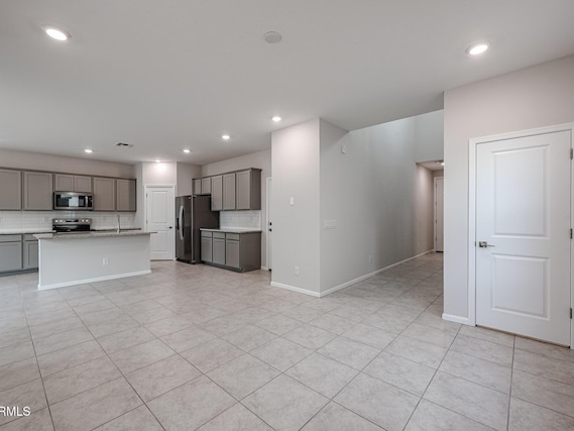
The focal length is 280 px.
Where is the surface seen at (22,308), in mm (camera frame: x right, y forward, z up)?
(-3585, 3640, -1256)

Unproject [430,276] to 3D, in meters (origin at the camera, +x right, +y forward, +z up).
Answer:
(2.86, 5.59, -1.21)

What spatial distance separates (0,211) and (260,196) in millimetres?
5699

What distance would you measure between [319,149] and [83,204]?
6.07 metres

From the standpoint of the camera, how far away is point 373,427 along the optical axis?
1.65 m

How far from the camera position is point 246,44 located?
2.40 m

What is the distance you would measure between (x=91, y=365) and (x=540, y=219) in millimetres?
4360

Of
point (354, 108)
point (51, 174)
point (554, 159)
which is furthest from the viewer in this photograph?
point (51, 174)

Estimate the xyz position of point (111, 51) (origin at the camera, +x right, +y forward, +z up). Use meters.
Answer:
(-1.59, 2.45, 1.48)

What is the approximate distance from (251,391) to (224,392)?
19 centimetres

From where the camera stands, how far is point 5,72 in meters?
2.74

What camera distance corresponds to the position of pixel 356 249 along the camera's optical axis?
5037 mm

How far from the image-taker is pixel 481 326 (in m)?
3.11

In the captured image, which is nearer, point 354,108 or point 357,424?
point 357,424

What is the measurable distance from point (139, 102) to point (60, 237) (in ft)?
9.14

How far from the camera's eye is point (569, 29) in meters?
2.29

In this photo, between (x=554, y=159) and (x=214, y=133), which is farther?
(x=214, y=133)

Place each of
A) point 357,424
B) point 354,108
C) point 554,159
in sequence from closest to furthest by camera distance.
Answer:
point 357,424, point 554,159, point 354,108

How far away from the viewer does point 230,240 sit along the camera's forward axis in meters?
6.22

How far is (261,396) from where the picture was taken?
6.28ft

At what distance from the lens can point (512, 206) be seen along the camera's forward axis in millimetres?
2927

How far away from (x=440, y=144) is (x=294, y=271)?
5.62m

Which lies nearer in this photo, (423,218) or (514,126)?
(514,126)
